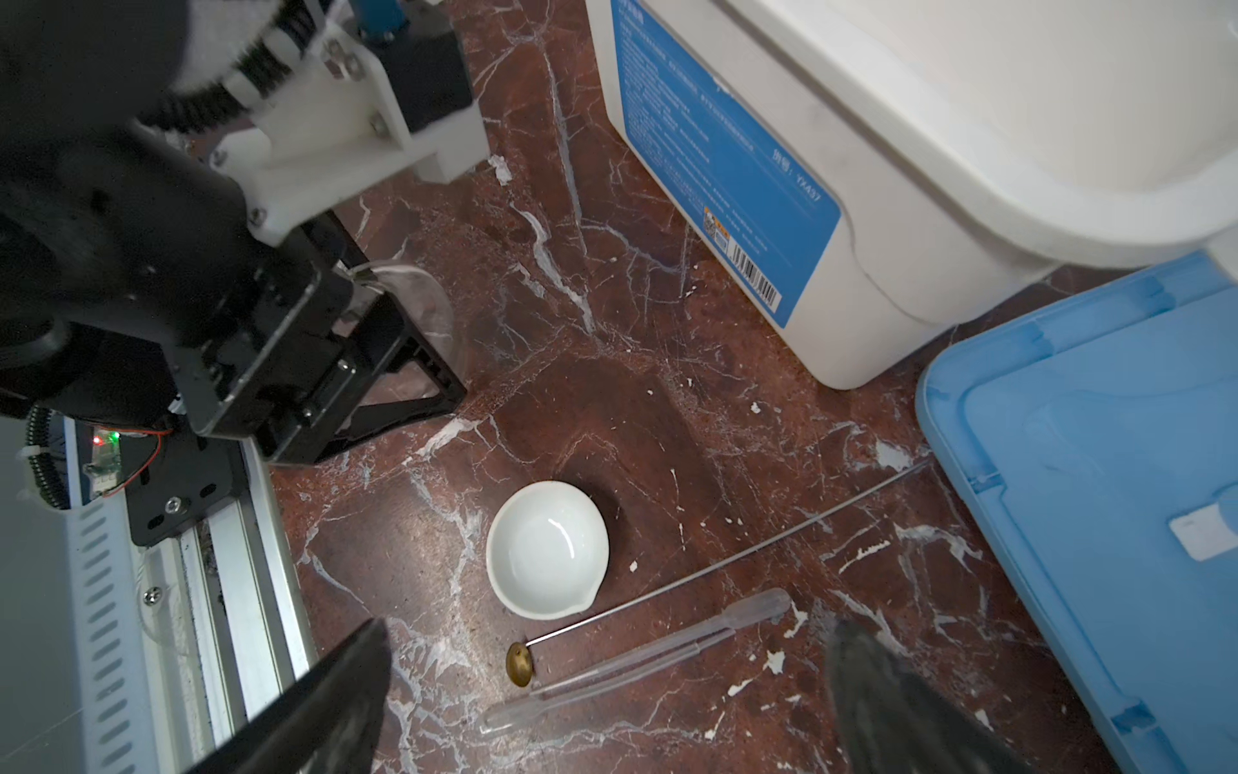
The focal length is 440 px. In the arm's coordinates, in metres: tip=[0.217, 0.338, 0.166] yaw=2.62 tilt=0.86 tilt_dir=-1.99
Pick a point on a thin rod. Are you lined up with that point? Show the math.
Thin rod: pixel (739, 556)
Spot straight below the gripper: (632, 601)
Offset right in the picture ≈ 0.059 m
Offset up in the picture ≈ 0.020 m
Picture right, in the arm's axes = (cos(yaw), sin(yaw)) = (cos(2.62), sin(2.62)) = (-0.867, 0.498)
Picture up, in the arm's axes = (-sin(yaw), cos(yaw)) = (-0.498, -0.867)
Move = offset right × picture right + offset up × picture up = 0.059 × (-0.867, 0.498) + 0.020 × (-0.498, -0.867) = (-0.061, 0.012) m
Target = tip + move = (0.217, 0.338) + (-0.061, 0.012) = (0.156, 0.350) m
Length of the move = √((-0.061)² + 0.012²) = 0.062 m
Lined up (within 0.02 m)? 0.062 ≥ 0.02, so no
